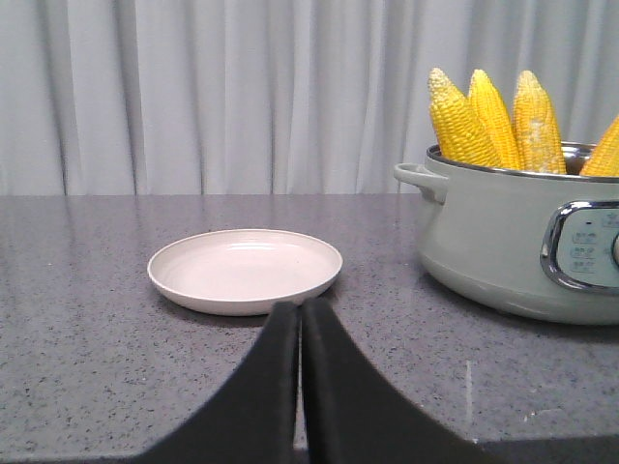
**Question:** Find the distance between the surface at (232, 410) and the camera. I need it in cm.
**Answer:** 7.2 cm

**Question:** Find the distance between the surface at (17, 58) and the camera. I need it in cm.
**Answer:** 79.9 cm

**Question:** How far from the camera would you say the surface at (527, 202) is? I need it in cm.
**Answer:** 38.1 cm

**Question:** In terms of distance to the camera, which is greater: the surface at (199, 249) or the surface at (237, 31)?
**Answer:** the surface at (237, 31)

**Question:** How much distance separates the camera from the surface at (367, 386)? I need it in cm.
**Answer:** 7.9 cm

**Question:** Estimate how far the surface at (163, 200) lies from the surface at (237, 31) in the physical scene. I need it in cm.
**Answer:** 31.2 cm

